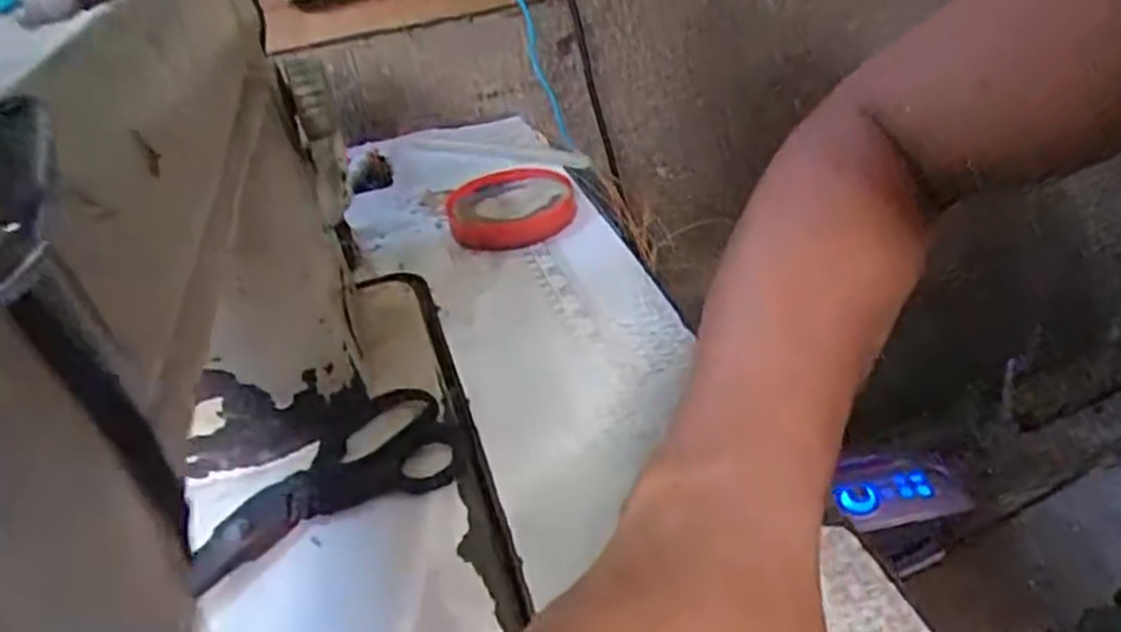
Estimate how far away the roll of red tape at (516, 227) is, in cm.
54.2
